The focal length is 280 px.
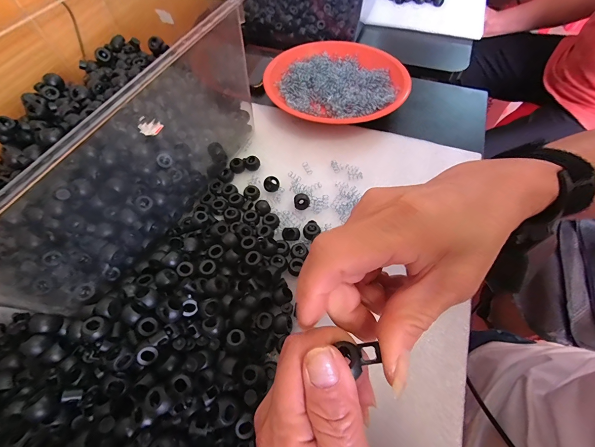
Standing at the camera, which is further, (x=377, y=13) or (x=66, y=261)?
(x=377, y=13)

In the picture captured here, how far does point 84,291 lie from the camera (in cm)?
22.9

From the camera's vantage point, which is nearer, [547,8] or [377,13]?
[377,13]

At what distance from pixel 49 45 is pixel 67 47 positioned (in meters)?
0.020

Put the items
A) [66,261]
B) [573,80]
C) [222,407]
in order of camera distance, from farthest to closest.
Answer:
1. [573,80]
2. [66,261]
3. [222,407]

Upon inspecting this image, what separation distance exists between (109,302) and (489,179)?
274 millimetres

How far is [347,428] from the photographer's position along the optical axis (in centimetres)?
11.7

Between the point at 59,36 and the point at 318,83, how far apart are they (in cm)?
32.9

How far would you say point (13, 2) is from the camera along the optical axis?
30.4 cm

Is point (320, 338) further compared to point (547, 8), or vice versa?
point (547, 8)

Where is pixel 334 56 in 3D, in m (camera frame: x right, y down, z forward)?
(0.058, -0.261, 0.440)

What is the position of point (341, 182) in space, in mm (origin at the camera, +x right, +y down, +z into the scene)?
(50, -47, 320)

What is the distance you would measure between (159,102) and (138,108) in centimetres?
2.2

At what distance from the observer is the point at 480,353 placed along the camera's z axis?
0.377 metres

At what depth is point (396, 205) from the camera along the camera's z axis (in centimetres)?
12.0

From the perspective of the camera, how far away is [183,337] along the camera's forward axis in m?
0.222

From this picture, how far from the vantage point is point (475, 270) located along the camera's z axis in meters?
0.132

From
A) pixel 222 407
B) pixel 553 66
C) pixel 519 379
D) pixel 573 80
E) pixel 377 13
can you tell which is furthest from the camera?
pixel 553 66

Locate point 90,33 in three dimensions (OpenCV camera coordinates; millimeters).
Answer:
(-291, -267, 398)

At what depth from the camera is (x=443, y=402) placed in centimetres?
21.8

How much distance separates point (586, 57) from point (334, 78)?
2.245 feet

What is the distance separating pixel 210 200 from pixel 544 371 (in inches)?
15.99

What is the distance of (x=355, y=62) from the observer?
0.434 meters
